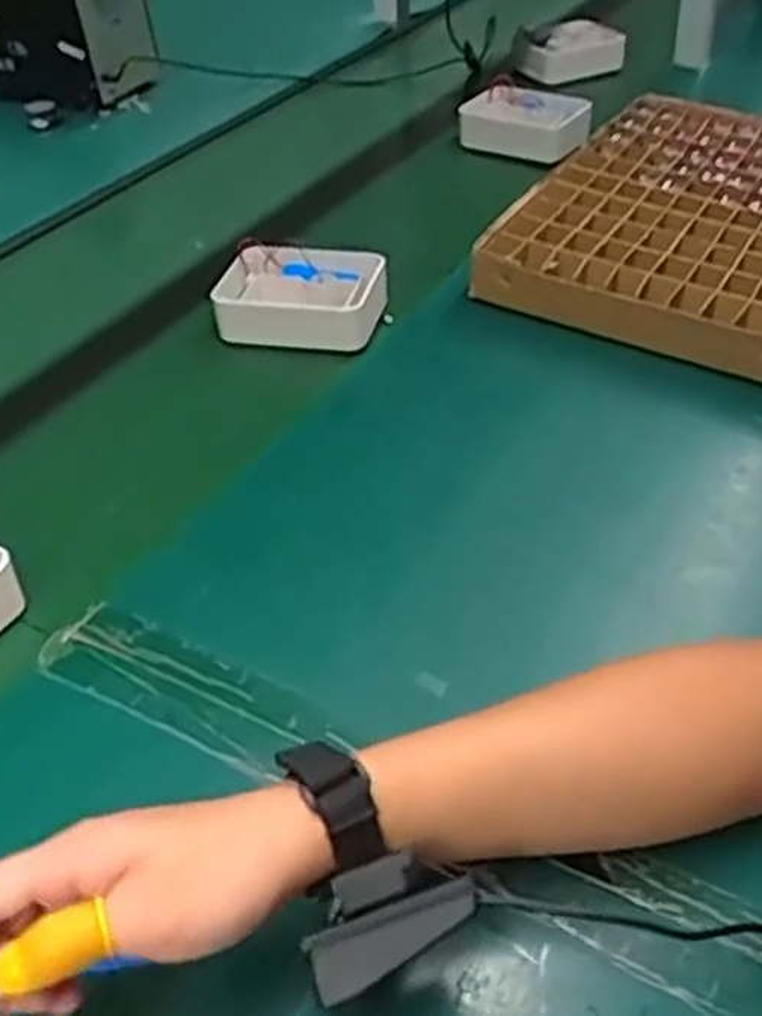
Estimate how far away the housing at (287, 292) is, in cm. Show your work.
Opposite edges: (211, 290), (387, 304)
Real size ≈ 14.9 cm
Apparent size = √((387 − 211)² + (304 − 290)²) = 177 px
Focal length ≈ 1030 px
Depth = focal length × real size / apparent size = 1030 × 14.9 / 177 = 86.7 cm
